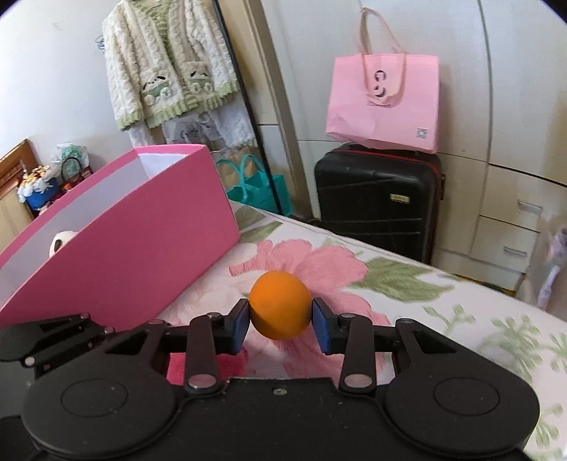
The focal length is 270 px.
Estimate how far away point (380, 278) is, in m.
0.199
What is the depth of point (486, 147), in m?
0.539
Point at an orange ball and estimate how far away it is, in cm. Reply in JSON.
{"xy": [280, 300], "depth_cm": 13.5}
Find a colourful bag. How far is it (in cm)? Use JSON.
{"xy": [385, 98], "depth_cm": 55.9}
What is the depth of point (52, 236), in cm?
26.8
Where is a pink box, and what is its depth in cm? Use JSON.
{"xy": [152, 218], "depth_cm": 19.7}
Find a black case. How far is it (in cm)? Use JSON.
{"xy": [381, 199], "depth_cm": 63.9}
